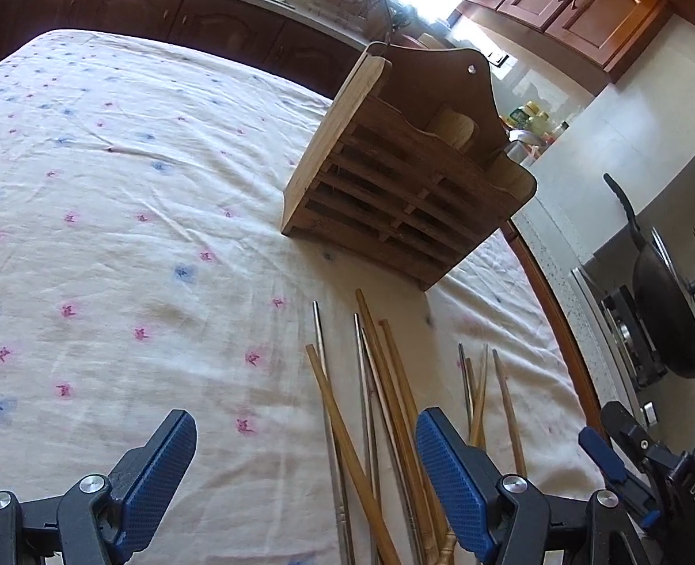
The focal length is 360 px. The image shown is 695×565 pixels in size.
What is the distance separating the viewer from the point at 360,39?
1.15 meters

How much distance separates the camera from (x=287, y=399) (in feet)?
0.56

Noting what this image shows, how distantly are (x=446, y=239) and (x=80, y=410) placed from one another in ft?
0.85

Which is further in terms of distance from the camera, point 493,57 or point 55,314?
point 493,57

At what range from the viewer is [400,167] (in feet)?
0.71

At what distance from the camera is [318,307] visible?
0.22m

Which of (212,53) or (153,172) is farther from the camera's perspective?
(212,53)

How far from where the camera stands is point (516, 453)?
252 mm

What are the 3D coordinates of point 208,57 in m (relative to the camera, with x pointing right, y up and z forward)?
(-0.175, 0.313, 0.388)

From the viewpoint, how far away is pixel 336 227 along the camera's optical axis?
0.826 feet

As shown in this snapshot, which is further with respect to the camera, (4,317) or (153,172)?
(153,172)

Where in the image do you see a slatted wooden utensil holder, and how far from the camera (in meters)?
[401, 182], 0.228 meters

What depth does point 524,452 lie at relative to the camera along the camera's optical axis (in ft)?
0.86

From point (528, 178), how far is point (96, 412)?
0.30m

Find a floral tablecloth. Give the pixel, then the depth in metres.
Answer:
(61, 228), 0.147 metres

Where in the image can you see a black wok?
(672, 315)

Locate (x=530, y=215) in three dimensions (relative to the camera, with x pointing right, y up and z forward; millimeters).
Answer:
(358, 136, 621)

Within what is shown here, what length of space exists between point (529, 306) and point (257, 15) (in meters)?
1.16

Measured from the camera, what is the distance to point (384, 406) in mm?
204

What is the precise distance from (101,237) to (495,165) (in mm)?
285
